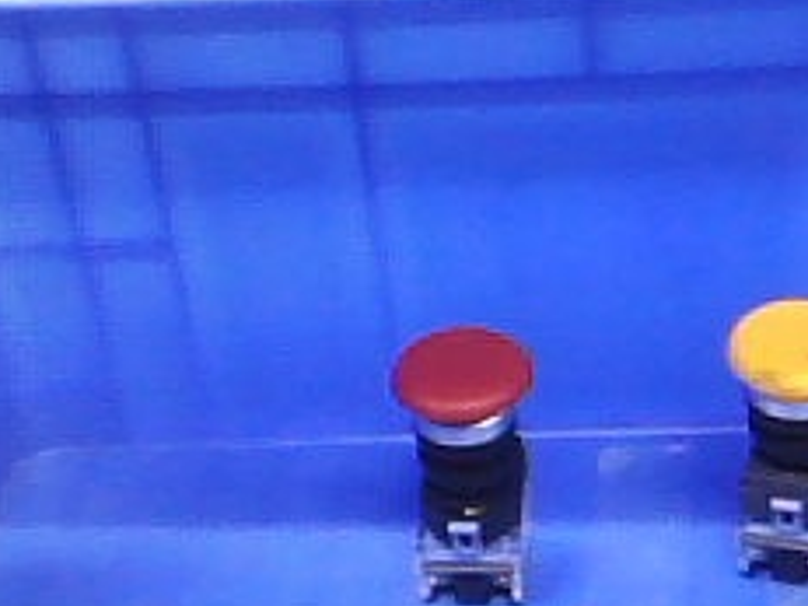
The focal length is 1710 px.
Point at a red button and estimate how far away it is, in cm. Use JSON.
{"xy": [466, 373], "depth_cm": 45.7}
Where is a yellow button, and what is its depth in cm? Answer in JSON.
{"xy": [795, 348], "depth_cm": 45.2}
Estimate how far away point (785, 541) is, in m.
0.474
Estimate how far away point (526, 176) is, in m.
0.499
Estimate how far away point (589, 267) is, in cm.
51.3
